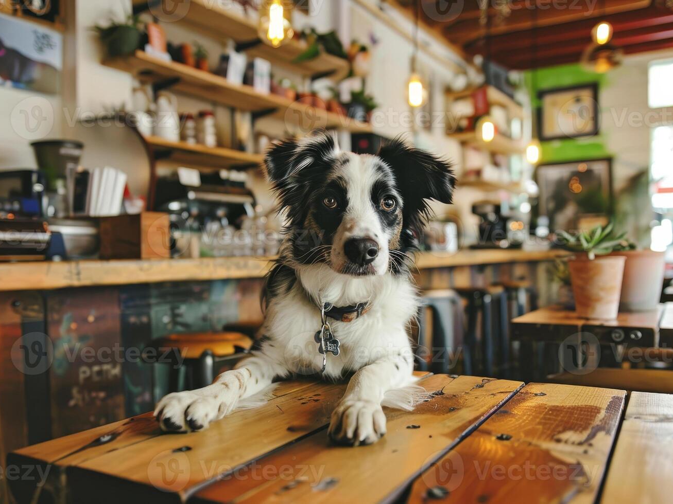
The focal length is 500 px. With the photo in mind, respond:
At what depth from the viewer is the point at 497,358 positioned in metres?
4.44

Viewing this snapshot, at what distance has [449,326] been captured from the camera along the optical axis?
2.80 m

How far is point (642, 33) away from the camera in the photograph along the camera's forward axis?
23.2ft

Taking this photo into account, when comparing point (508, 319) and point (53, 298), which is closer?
point (53, 298)

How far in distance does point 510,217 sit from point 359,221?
494cm

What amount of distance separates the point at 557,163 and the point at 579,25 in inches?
98.3

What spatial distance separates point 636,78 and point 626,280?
7.52 metres

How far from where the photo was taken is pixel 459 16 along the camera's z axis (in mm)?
6278

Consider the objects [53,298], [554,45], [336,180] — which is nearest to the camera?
[336,180]

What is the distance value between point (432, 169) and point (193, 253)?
152cm

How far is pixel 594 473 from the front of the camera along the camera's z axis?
678mm

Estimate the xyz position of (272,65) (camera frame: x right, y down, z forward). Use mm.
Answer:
(-546, -1584, 4252)

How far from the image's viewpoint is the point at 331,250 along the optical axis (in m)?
1.35

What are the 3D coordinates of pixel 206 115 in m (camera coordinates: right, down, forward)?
(-0.88, -0.93, 3.42)

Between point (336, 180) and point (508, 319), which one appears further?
point (508, 319)

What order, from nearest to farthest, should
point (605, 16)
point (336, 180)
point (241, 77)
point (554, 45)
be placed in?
point (336, 180) → point (241, 77) → point (605, 16) → point (554, 45)

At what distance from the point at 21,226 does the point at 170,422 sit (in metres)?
1.09

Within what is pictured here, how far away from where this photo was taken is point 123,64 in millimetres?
2940

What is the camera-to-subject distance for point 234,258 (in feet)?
7.02

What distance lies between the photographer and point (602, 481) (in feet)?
2.17

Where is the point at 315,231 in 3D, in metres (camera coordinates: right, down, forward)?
(-0.06, -0.06, 1.48)

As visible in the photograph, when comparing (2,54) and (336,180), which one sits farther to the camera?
(2,54)

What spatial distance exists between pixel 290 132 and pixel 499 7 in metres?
2.84
